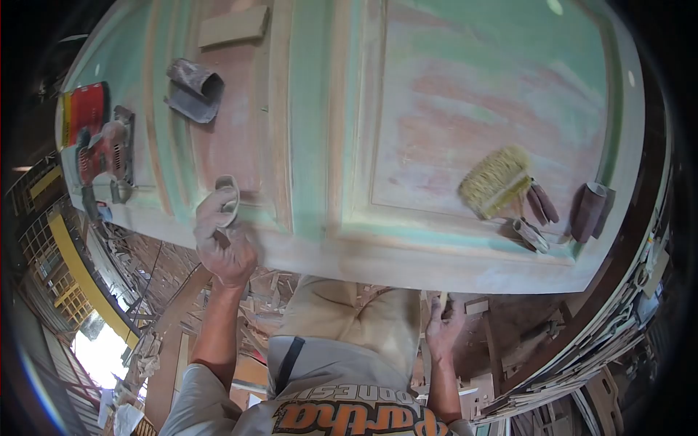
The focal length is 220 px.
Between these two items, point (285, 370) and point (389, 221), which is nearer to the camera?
point (389, 221)

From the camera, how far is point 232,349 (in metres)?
0.324

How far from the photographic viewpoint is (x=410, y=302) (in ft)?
2.130

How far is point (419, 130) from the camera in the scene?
0.790ft

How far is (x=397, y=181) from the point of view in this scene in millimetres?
282

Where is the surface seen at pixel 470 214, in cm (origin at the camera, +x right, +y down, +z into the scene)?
(18.1, -1.9, 28.9)

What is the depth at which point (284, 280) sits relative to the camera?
163.1 cm

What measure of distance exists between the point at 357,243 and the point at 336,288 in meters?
0.317

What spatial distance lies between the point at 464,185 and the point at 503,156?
2.65 inches

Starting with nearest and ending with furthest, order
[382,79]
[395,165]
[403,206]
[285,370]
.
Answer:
[382,79], [395,165], [403,206], [285,370]

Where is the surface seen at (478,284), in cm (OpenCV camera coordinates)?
(23.6, 10.2, 34.0)

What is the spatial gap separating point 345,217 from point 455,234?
0.543 ft

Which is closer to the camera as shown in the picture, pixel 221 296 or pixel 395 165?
pixel 395 165

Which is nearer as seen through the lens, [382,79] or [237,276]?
[382,79]

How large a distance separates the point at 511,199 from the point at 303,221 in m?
0.303

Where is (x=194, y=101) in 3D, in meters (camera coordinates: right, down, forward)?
(-0.218, -0.181, 0.227)

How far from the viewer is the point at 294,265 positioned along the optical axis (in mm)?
381

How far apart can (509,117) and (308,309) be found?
1.834 feet

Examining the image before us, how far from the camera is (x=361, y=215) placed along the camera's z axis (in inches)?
12.74

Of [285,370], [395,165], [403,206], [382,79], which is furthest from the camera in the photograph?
[285,370]

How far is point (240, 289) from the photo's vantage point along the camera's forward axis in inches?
12.30

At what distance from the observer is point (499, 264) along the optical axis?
309 millimetres

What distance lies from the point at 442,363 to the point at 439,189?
1.246 feet
